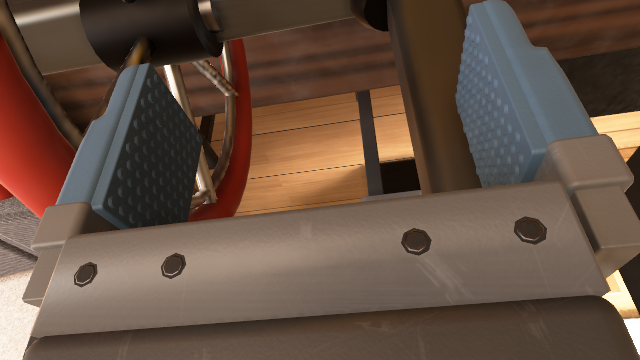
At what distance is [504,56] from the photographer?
0.092m

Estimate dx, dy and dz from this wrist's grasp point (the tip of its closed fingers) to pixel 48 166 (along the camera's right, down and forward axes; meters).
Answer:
(-0.101, 0.027, 0.018)

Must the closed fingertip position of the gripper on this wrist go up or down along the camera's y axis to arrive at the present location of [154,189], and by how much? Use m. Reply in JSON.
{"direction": "down", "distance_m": 0.035}

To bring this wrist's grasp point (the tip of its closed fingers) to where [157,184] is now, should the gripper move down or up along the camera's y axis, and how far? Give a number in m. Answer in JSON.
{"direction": "down", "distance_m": 0.034}

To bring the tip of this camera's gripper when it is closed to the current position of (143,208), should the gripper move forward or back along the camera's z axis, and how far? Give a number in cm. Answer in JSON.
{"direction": "back", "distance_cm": 2.3}

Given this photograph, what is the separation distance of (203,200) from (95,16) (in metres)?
0.137

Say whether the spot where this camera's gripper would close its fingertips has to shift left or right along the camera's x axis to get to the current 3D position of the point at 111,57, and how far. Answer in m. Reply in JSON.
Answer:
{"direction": "left", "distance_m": 0.135}

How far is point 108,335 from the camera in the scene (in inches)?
2.53

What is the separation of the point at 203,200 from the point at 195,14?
129mm

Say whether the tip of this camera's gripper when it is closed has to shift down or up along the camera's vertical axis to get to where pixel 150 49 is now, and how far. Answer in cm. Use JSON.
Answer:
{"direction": "up", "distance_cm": 4.9}

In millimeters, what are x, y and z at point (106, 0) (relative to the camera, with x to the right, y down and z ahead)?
(-132, -111, 236)

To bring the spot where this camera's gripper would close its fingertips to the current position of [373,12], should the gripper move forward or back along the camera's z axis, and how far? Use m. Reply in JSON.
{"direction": "forward", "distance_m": 0.097}

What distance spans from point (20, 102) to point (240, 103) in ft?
0.870

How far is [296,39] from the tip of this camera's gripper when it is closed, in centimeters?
45.2

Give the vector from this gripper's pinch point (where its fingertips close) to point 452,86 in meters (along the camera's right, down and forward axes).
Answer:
(0.056, -0.005, 0.027)

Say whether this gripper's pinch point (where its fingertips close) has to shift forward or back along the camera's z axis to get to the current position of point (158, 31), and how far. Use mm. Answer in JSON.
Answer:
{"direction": "forward", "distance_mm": 111}

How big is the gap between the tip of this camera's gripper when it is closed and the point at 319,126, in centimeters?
169.9

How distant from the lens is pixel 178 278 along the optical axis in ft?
0.222

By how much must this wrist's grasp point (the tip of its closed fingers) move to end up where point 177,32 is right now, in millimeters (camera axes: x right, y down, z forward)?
(-87, -59, 111)

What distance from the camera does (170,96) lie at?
127 millimetres
